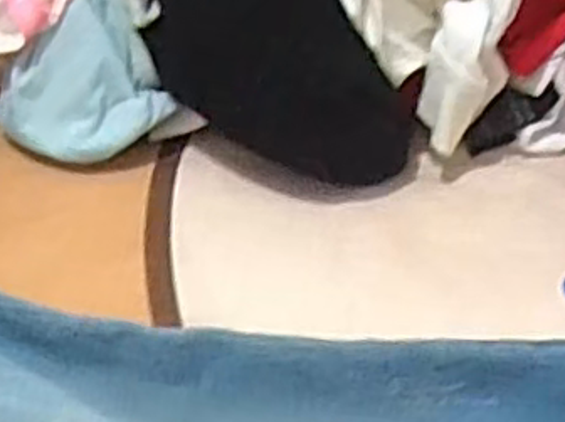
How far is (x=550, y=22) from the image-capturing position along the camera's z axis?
547 millimetres

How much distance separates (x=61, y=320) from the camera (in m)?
0.427

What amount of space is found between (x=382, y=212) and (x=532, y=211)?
7.7 cm

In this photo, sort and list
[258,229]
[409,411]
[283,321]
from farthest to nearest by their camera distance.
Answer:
[258,229] > [283,321] > [409,411]

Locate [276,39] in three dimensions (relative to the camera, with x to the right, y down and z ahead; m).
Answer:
(-0.004, -0.095, 0.560)

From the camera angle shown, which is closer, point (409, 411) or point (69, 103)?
point (409, 411)

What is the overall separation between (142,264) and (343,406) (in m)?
0.139

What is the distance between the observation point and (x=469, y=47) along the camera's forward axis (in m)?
0.517

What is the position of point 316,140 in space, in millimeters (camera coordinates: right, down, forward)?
(19, -39, 562)

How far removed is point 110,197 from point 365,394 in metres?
0.199

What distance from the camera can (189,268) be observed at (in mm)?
495

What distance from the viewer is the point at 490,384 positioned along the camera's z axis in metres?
0.422

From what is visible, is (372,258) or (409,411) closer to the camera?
(409,411)

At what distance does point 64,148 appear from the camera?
55.5cm

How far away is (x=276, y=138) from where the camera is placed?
1.865ft

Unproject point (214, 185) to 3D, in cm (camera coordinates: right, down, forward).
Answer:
(-3.8, -1.4, 54.6)

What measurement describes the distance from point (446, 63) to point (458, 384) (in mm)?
183

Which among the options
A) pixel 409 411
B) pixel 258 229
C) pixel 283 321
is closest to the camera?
pixel 409 411

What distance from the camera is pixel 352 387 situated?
0.426 meters

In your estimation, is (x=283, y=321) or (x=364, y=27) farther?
(x=364, y=27)

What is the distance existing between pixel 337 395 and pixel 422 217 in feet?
0.445

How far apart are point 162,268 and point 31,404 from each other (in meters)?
0.120

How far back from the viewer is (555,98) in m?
0.549
